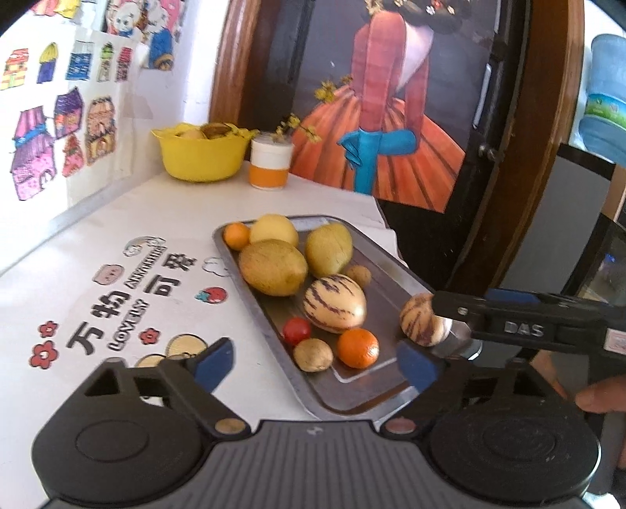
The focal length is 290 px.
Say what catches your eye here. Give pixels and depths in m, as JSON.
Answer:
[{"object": "small brown fruit", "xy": [313, 354], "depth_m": 0.207}, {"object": "metal tray", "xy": [391, 270], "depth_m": 0.352}, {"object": "white table", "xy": [164, 219], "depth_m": 0.379}, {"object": "orange-and-white cup", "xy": [271, 166], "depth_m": 0.518}, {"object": "yellow bowl", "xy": [202, 158], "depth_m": 0.465}]

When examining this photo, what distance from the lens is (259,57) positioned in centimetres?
58.9

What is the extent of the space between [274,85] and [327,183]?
0.36 m

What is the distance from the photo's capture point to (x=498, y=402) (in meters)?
0.06

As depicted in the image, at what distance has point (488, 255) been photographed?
855 mm

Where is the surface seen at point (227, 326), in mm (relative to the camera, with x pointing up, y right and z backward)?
(-48, -76, -241)

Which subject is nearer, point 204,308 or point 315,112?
point 204,308

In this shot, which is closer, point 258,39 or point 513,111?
point 258,39

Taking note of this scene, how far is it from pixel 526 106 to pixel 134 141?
1.08 metres

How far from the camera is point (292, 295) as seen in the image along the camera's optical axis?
0.952ft

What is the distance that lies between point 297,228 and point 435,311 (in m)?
0.26

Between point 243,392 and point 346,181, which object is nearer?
point 243,392

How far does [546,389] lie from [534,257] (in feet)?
2.52

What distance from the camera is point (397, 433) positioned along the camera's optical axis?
5.7cm

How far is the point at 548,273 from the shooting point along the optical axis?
56.1cm

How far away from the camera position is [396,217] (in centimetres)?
98.0

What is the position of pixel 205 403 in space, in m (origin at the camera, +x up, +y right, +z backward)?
(-0.035, -0.029, -0.068)

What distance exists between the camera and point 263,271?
0.862 ft
